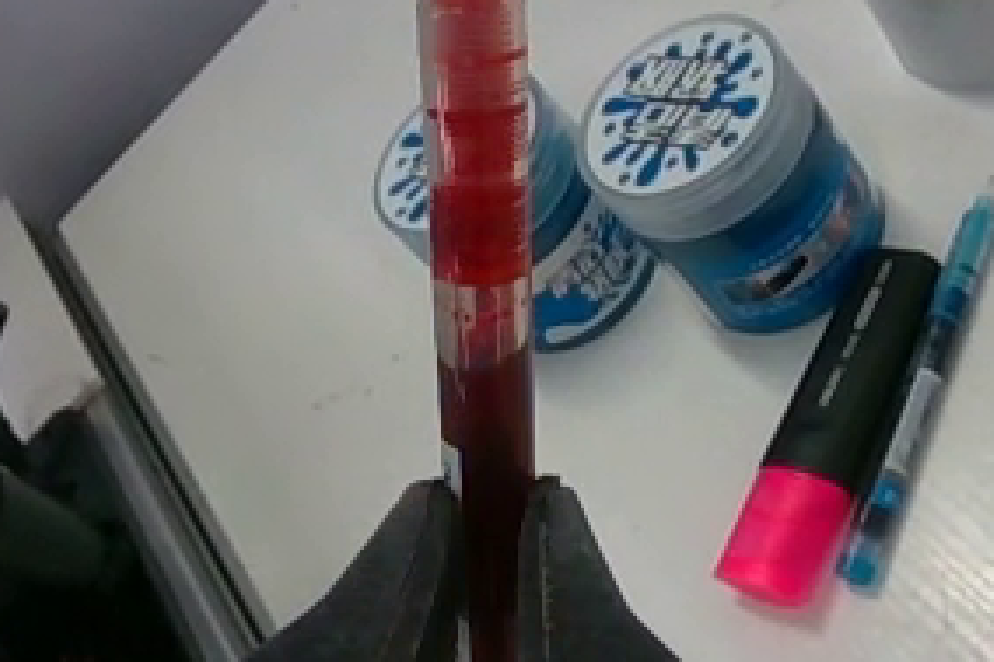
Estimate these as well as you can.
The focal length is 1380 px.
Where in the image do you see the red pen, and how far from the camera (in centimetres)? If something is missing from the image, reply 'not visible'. column 477, row 110, 12.2 centimetres
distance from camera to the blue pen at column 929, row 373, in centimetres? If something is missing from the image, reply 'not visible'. The blue pen at column 929, row 373 lies at roughly 35.8 centimetres from the camera.
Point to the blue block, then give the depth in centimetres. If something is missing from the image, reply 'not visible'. not visible
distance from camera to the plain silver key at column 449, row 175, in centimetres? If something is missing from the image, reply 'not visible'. not visible
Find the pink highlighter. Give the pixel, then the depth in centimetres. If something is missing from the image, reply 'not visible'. column 824, row 443, 35.6 centimetres
